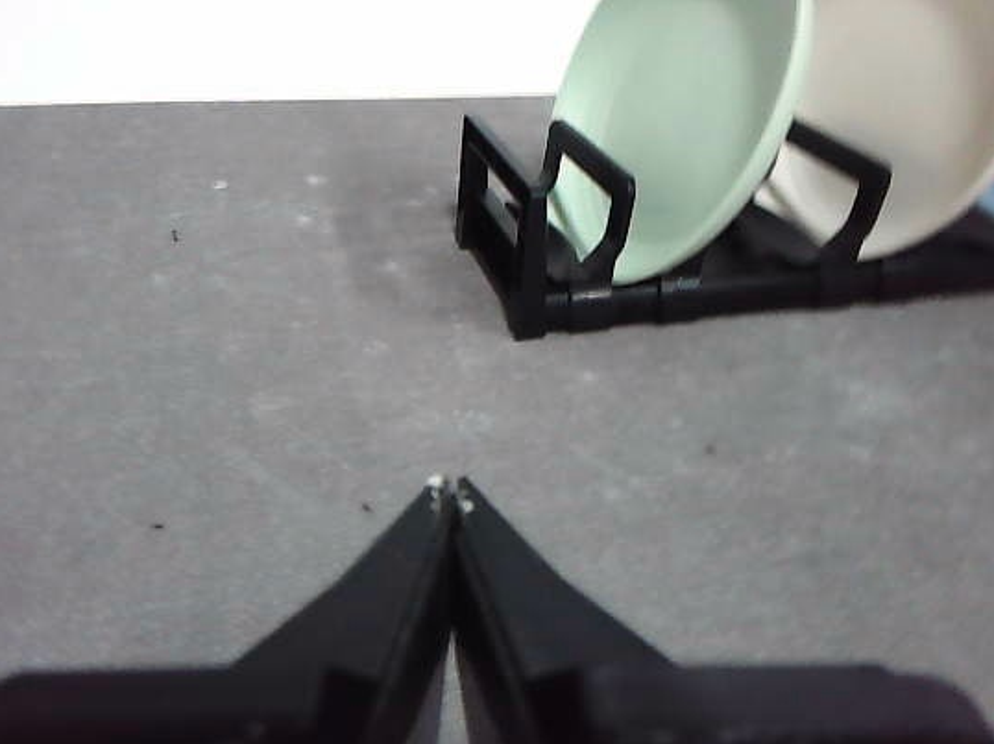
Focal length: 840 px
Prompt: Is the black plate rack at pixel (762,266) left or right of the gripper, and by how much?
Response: right 17.9cm

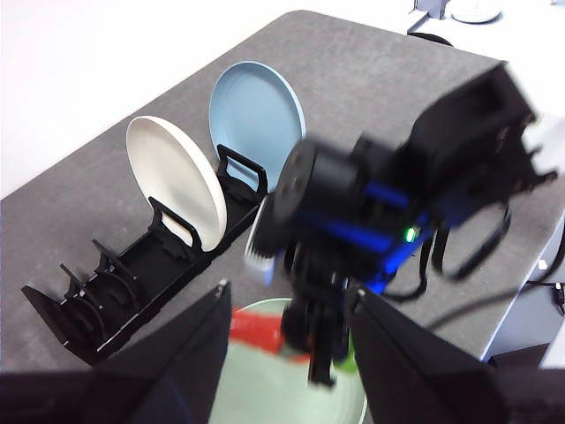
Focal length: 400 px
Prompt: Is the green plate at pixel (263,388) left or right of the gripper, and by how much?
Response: left 3.0cm

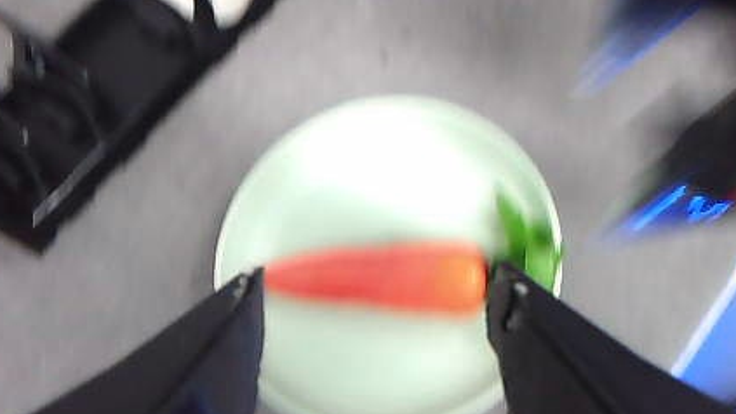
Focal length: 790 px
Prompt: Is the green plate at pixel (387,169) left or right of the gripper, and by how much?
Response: right 0.6cm

